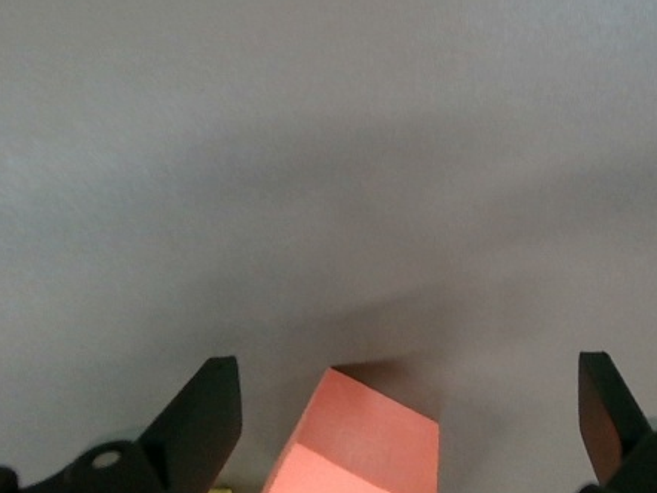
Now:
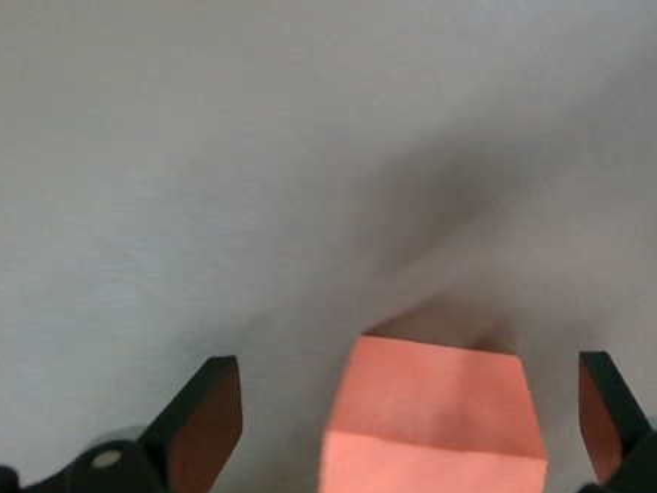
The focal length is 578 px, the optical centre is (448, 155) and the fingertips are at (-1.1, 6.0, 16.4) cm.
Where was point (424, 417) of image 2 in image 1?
[362, 453]
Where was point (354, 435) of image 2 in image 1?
[313, 453]
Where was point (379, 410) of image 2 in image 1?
[332, 437]
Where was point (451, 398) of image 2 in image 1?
[383, 442]
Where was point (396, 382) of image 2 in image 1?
[348, 417]
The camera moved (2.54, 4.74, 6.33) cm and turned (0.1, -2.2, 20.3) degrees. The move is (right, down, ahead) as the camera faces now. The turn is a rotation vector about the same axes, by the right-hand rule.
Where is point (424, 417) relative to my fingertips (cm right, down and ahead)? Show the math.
Match in image 1: (362, 453)
Lens distortion: small
With the camera's turn undone = (362, 453) rotated by (-0.1, 2.2, -20.3) degrees = (493, 461)
Shift in x = 493 - 424 = 69 px
Pixels from centre = 493 - 448 = 45 px
Depth = (focal length * move right - pixels from centre * move ahead) / shift = (578 * 2.54 - 45 * 6.33) / 69 = (1468.12 - 284.85) / 69 = 1183.27 / 69 = 17.1 cm
Right of the camera = (x - centre x) * depth / focal length = (424 - 448) * 17.1 / 578 = -0.7 cm
Down from the camera = (y - centre y) * depth / focal length = (417 - 155) * 17.1 / 578 = 7.8 cm
From the fingertips = (right, down, depth) - fingertips = (-0.7, 7.8, 17.1) - (-1.1, 6.0, 16.4) = (0.4, 1.8, 0.7) cm
If I closed now, would that point be between the fingertips? no
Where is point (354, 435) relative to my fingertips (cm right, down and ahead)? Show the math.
Match in image 1: (313, 453)
Lens distortion: small
With the camera's turn undone = (313, 453) rotated by (-0.1, 2.2, -20.3) degrees = (447, 477)
Shift in x = 447 - 354 = 93 px
Pixels from centre = 447 - 448 = -1 px
Depth = (focal length * move right - pixels from centre * move ahead) / shift = (578 * 2.54 - (-1) * 6.33) / 93 = (1468.12 - (-6.33)) / 93 = 1474.45 / 93 = 15.9 cm
Right of the camera = (x - centre x) * depth / focal length = (354 - 448) * 15.9 / 578 = -2.6 cm
Down from the camera = (y - centre y) * depth / focal length = (435 - 155) * 15.9 / 578 = 7.7 cm
From the fingertips = (right, down, depth) - fingertips = (-2.6, 7.7, 15.9) - (-1.1, 6.0, 16.4) = (-1.5, 1.7, -0.5) cm
If I closed now, would that point be between the fingertips? maybe
